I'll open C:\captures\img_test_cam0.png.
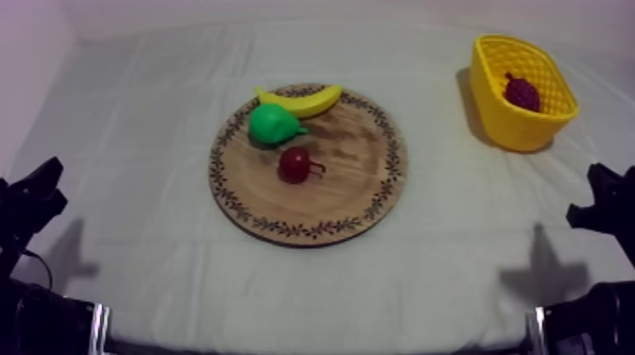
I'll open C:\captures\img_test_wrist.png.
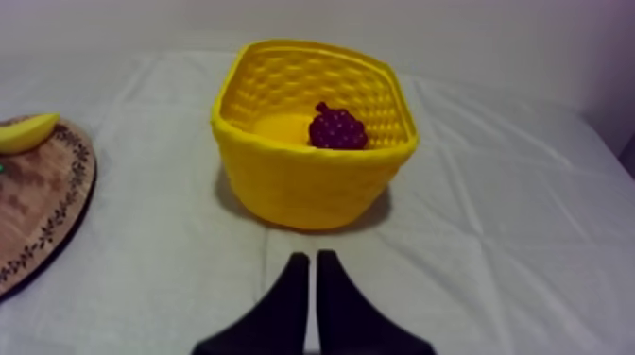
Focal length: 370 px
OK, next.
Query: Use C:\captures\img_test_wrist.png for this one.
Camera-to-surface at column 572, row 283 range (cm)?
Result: 35 cm
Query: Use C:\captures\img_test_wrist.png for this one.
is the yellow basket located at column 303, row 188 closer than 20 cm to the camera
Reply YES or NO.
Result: NO
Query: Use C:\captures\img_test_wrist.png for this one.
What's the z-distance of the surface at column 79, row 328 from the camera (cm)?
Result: 23 cm
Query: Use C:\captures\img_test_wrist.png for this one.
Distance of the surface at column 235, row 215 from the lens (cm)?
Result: 35 cm
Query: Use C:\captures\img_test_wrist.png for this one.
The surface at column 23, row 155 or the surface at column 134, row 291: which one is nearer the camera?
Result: the surface at column 134, row 291
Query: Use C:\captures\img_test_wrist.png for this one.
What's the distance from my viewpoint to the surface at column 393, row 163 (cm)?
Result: 30 cm
